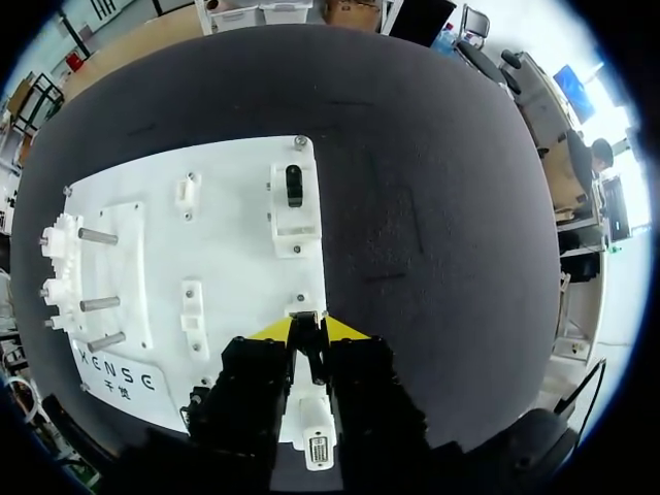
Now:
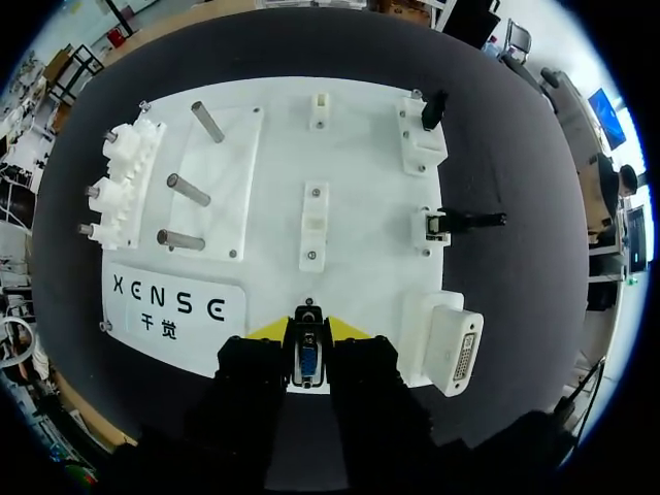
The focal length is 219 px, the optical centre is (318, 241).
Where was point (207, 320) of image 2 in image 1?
[144, 388]
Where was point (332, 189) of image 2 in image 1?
[205, 286]
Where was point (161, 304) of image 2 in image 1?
[114, 375]
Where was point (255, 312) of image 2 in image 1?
[172, 385]
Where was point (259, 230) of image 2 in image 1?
[158, 325]
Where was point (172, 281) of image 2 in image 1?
[115, 359]
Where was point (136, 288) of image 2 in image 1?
[95, 361]
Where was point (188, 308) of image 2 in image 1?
[130, 379]
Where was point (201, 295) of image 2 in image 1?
[135, 371]
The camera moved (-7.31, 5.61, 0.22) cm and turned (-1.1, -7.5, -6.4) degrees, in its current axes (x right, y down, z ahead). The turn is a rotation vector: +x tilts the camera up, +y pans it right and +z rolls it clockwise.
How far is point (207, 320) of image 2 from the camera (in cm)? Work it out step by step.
Match in image 1: (144, 388)
Lens distortion: too large to triangulate
Depth: about 13.0 cm
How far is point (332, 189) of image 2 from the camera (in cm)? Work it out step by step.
Match in image 1: (205, 286)
Lens distortion: too large to triangulate
Depth: about 14.4 cm
